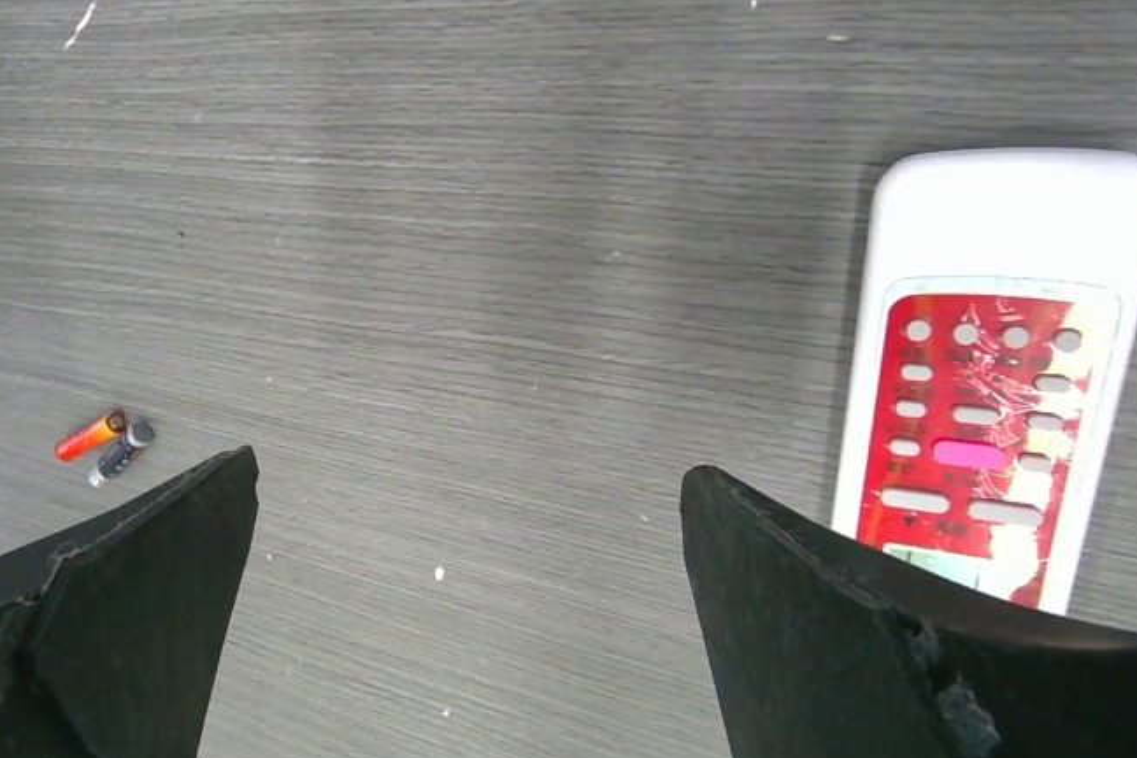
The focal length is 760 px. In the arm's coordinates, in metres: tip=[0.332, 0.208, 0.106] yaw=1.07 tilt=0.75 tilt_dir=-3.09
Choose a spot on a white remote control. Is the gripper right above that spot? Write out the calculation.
White remote control: pixel (1009, 230)
Spot straight below the gripper: (603, 376)
Offset right in the image ≈ 0.095 m
Offset up in the image ≈ 0.047 m
Image right, in the arm's axes = (cos(yaw), sin(yaw)) = (cos(1.07), sin(1.07)) = (0.480, 0.877)
Image up, in the arm's axes = (-sin(yaw), cos(yaw)) = (-0.877, 0.480)
Move = offset right * image right + offset up * image up = 0.095 * (0.480, 0.877) + 0.047 * (-0.877, 0.480) = (0.004, 0.106) m
Goal = tip + move = (0.332, 0.208) + (0.004, 0.106) = (0.336, 0.314) m
Length of the move = sqrt(0.004^2 + 0.106^2) = 0.106 m
Lined up (within 0.02 m)? 0.106 >= 0.02, so no
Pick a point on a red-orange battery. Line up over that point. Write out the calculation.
Red-orange battery: pixel (111, 425)
Spot straight below the gripper: (603, 376)
Offset right in the image ≈ -0.213 m
Offset up in the image ≈ -0.044 m
Image right, in the arm's axes = (cos(yaw), sin(yaw)) = (cos(1.07), sin(1.07)) = (0.480, 0.877)
Image up, in the arm's axes = (-sin(yaw), cos(yaw)) = (-0.877, 0.480)
Move = offset right * image right + offset up * image up = -0.213 * (0.480, 0.877) + (-0.044) * (-0.877, 0.480) = (-0.064, -0.208) m
Goal = tip + move = (0.332, 0.208) + (-0.064, -0.208) = (0.268, 0.000) m
Length of the move = sqrt((-0.064)^2 + (-0.208)^2) = 0.218 m
Lined up to begin with (within 0.02 m)? 0.218 >= 0.02, so no
